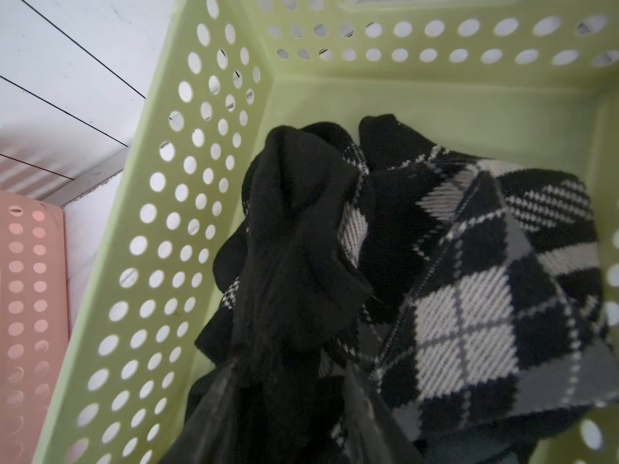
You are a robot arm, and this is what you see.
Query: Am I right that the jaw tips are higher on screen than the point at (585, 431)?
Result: Yes.
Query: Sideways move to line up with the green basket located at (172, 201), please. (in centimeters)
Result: Left 6.3 centimetres.
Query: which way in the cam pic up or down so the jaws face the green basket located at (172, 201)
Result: Up.
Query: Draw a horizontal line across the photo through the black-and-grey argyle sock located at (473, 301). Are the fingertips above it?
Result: No.
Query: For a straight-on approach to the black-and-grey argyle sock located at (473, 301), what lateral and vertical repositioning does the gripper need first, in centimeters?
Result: Right 6.0 centimetres; up 3.0 centimetres.
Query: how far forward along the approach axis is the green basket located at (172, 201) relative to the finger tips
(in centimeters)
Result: Approx. 6.4 centimetres.
